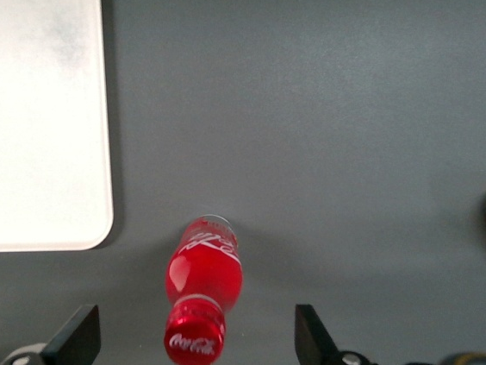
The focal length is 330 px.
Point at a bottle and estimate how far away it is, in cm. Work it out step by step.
Location: (203, 272)
Endpoints: (166, 291), (240, 293)
Size in the image = sqrt((240 - 166)^2 + (293 - 291)^2) = 74 px
True size: about 4.6 cm
Distance from the camera = focal length * true size / size in the image = 330 * 4.6 / 74 = 20.5 cm
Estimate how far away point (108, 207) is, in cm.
32.2
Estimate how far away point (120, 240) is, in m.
0.328
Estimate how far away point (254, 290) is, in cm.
33.3
